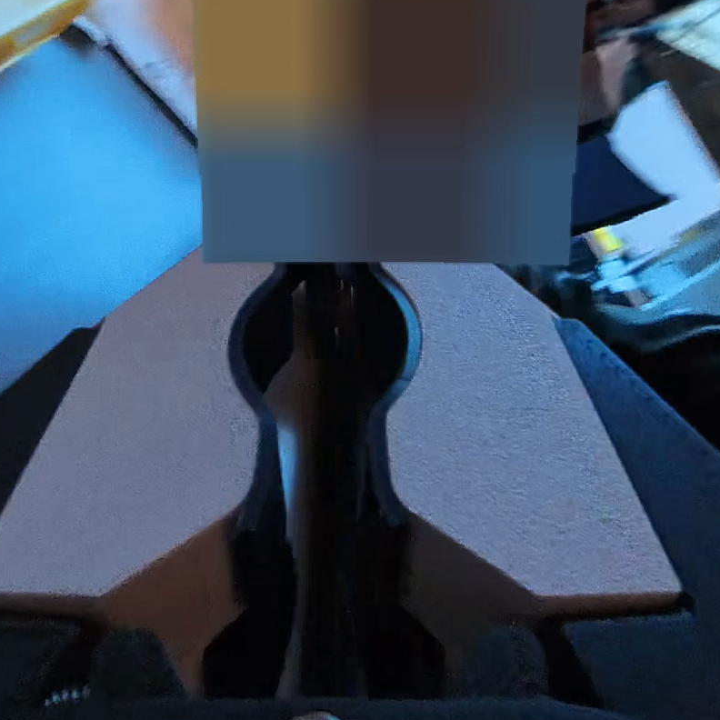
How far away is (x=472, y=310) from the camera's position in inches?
3.87

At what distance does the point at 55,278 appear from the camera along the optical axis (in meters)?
0.245

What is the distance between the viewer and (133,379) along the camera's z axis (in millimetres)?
88

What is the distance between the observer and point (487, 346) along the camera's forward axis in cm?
9.3

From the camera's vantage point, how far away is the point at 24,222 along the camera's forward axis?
24.5cm

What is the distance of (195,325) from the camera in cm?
9.5

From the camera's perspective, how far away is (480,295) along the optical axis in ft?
0.331

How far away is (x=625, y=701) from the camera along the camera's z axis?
2.46 inches

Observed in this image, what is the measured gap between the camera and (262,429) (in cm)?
8.2
